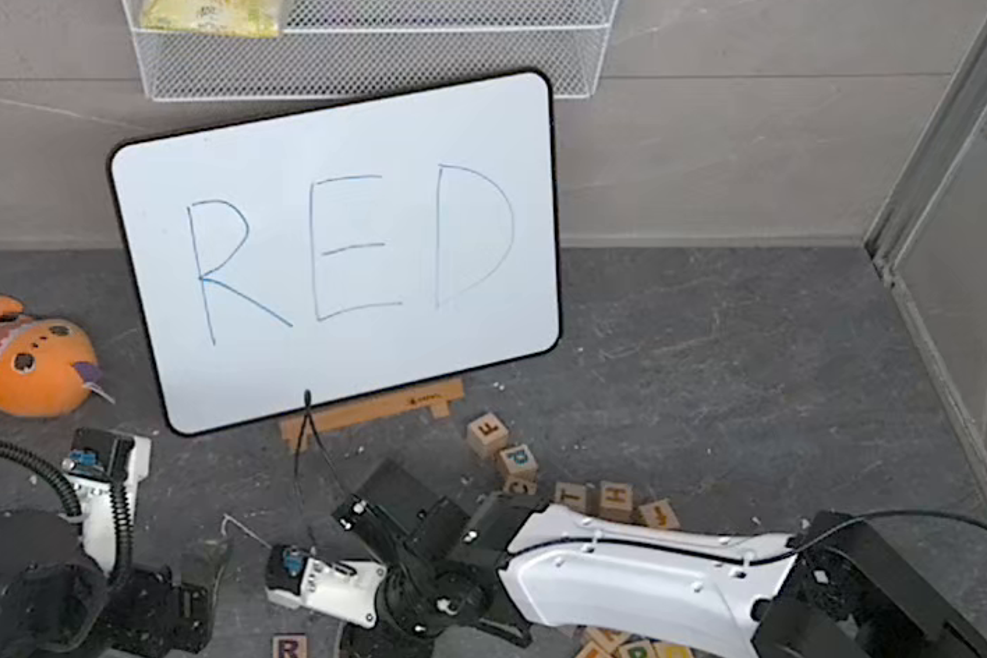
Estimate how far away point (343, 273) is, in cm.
97.3
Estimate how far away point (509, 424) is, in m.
1.069
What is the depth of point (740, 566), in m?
0.535
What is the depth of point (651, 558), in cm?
57.7
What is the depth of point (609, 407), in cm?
108.9
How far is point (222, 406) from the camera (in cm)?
98.9
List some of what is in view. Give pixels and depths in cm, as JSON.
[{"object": "wooden block purple R", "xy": [293, 655], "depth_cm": 88.2}, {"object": "wooden easel stand", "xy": [438, 400], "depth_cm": 103.8}, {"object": "white dry-erase board", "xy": [303, 259], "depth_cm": 95.3}, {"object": "orange plush toy", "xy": [32, 367], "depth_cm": 101.5}]
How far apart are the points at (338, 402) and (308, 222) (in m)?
0.189
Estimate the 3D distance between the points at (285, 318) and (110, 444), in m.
0.376
